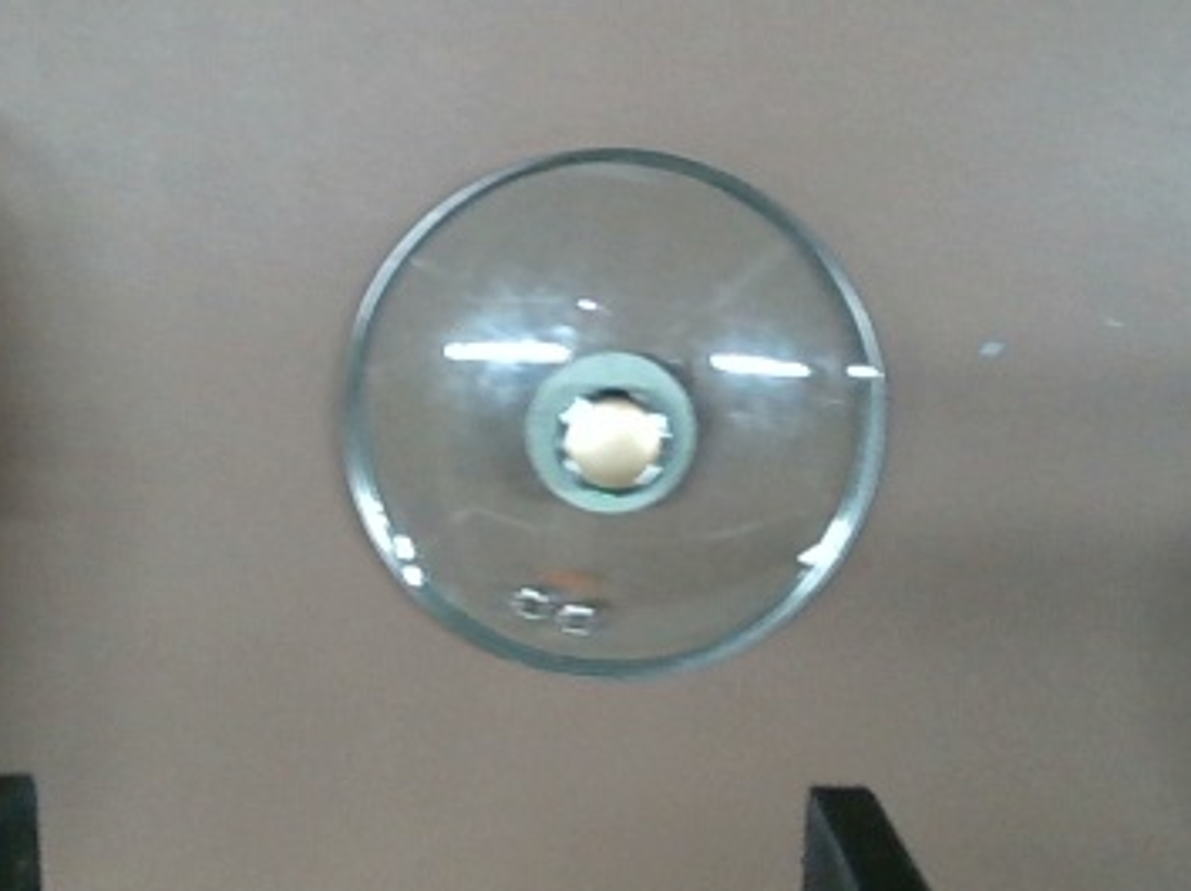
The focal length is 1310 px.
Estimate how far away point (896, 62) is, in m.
0.570
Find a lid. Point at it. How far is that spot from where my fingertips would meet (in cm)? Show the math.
Where the fingertips would meet: pixel (423, 856), depth ≈ 16.4 cm
Lid: pixel (617, 374), depth ≈ 55.0 cm
Ahead = object depth - fingertip depth = 55.0 - 16.4 = 38.6 cm
Right of the fingertips ≈ 5.8 cm
Down from the fingertips ≈ -5.8 cm
Straight-line distance = √(ahead² + right² + down²) = √(38.6² + 5.8² + (-5.8)²) = 39.5 cm
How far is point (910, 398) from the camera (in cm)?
58.6
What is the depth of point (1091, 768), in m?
0.600
